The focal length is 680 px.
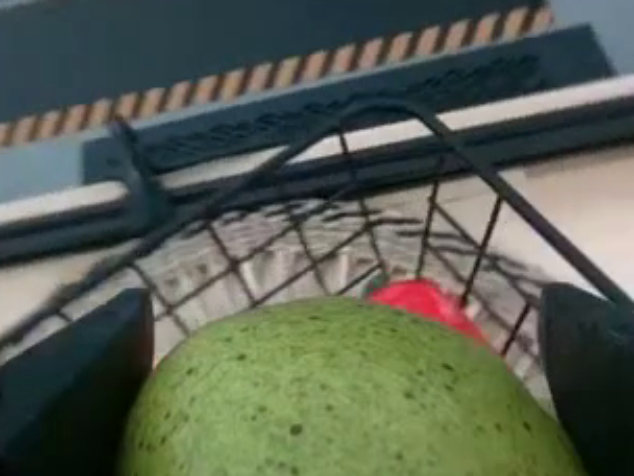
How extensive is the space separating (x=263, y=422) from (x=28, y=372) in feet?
0.089

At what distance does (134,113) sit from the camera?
152.2 cm

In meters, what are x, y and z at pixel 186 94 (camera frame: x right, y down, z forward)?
(-0.302, -0.329, 1.526)

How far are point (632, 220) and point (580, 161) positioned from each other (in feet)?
0.138

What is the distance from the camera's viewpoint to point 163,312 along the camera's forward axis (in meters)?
0.356

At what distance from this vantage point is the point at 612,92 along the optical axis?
0.374 meters

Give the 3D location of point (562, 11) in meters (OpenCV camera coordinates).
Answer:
(0.542, -0.504, 1.503)

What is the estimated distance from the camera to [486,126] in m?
0.376

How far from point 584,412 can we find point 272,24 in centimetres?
159.1

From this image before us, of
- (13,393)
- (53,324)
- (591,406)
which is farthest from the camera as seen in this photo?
(53,324)

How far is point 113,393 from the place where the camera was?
0.088 metres

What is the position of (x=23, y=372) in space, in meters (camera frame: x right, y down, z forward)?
(-0.033, 0.015, 0.074)

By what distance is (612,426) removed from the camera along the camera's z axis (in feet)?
0.292

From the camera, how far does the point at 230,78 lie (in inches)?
60.21

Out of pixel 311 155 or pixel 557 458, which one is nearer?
pixel 557 458

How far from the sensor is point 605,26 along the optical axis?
4.807 feet

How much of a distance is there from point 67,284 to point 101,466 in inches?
12.22

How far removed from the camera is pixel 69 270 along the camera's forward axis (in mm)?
379

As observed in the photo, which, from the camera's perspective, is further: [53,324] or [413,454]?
[53,324]

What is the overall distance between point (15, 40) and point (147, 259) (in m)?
1.604

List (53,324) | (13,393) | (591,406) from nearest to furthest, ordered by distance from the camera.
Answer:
(13,393)
(591,406)
(53,324)

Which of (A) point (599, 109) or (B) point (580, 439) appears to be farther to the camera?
(A) point (599, 109)

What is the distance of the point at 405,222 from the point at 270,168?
0.255 ft
